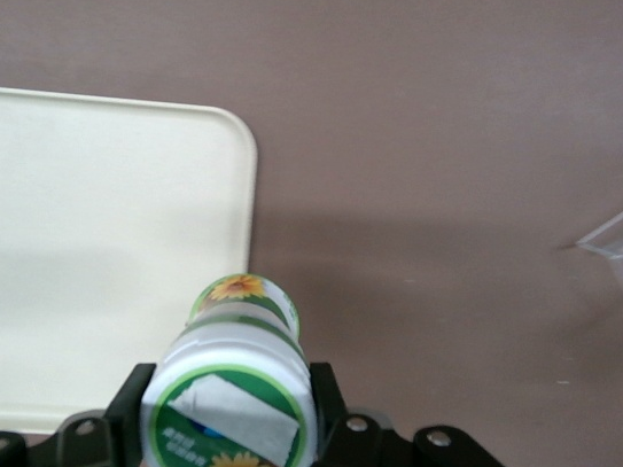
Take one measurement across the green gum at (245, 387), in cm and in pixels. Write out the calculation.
Physical size ≈ 4.7 cm
Edges: (148, 387), (311, 387)
Apparent size = 311 − 148 = 163 px
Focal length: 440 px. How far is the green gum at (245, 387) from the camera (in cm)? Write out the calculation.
Depth = focal length × physical size ÷ apparent size = 440 × 4.7 ÷ 163 = 12.7 cm
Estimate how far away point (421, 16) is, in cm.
31.7
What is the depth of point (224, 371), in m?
0.12
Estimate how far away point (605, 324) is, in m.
0.38
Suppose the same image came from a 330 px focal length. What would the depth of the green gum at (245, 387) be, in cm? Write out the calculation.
Depth = focal length × physical size ÷ apparent size = 330 × 4.7 ÷ 163 = 9.5 cm
